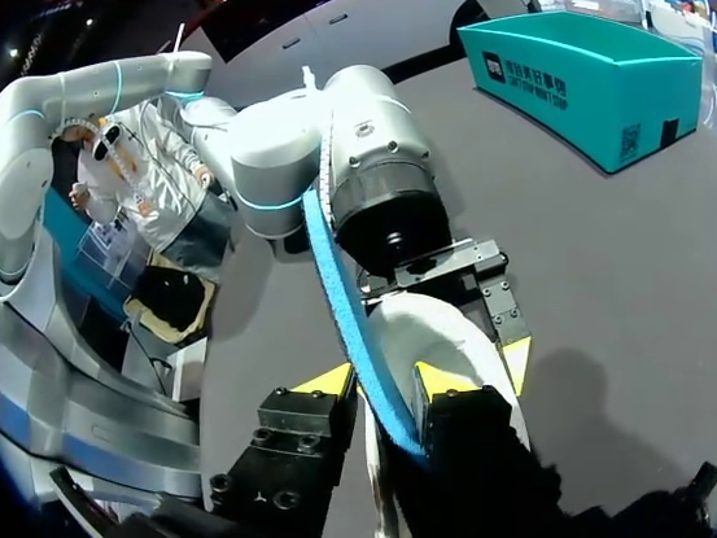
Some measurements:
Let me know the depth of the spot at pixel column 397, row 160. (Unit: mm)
212 mm.
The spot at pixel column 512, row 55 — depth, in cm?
25.4 cm.
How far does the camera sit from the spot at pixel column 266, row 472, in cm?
5.9 cm.
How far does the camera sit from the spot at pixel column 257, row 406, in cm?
27.4 cm.
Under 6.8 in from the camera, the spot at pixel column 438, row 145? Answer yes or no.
No.
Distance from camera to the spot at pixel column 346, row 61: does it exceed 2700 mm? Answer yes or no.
No.
